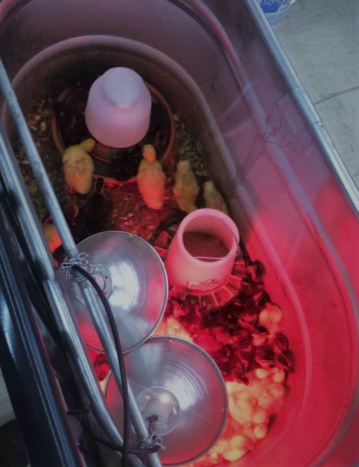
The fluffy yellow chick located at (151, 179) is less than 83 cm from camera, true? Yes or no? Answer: No.
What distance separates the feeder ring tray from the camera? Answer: It's about 116.0 cm away.
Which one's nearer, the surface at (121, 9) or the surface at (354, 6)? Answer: The surface at (121, 9), I think.
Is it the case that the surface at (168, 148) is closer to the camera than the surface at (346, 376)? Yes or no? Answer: No.
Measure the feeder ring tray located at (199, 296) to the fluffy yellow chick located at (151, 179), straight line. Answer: I get 25.5 cm.
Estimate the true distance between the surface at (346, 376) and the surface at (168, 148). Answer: I'd say 57.7 cm.
